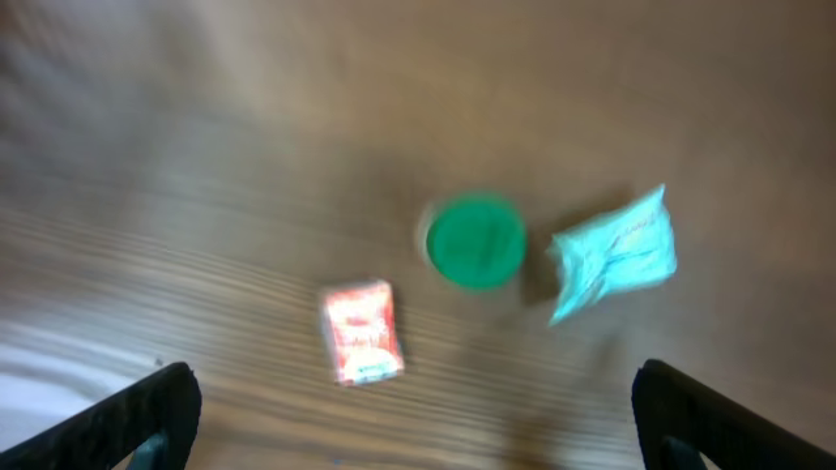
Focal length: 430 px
Which horizontal direction in the image must a gripper holding the teal packet at x=614, y=255 go to deliver it to the small red packet at x=359, y=332, left or right?
A: right
B: left
Answer: B
If the small red packet at x=359, y=332 is tapped gently on its left side as the camera sees it, so it shifts a bit, are the teal packet at x=614, y=255 and the small red packet at x=359, y=332 further apart or closer together afterwards?
A: closer together
B: further apart
Answer: A
Measuring distance in pixels from the image's bottom edge, which of the teal packet at x=614, y=255 or the small red packet at x=359, y=332 is closer?
A: the small red packet
B: the teal packet
Answer: A
